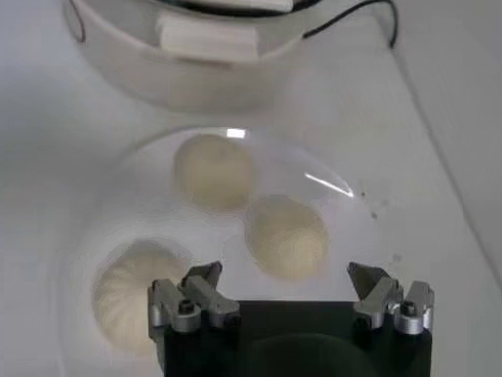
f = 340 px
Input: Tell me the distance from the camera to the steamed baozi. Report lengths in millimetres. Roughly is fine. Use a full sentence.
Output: The steamed baozi sits 358 millimetres from the camera.
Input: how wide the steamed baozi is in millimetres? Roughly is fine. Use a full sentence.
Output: Width-wise, the steamed baozi comes in at 91 millimetres.
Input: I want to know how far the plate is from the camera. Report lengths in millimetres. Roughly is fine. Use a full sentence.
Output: Measured from the camera, the plate is 335 millimetres away.
